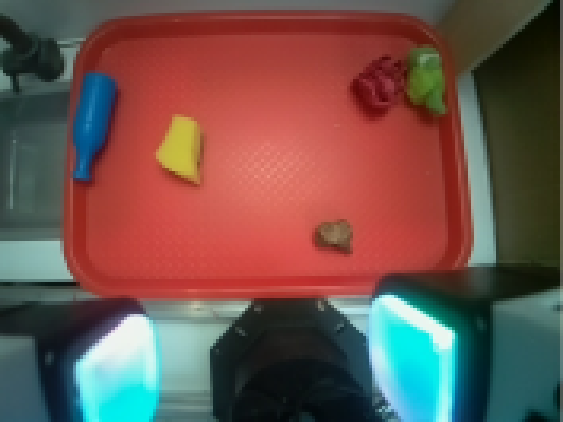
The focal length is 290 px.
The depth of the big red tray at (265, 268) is 11 in.
